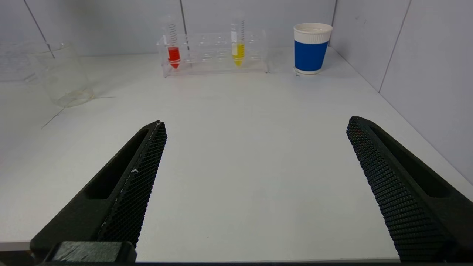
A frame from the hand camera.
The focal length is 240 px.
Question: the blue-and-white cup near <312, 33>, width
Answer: roughly 6.3 centimeters

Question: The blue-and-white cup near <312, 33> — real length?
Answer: roughly 11.0 centimeters

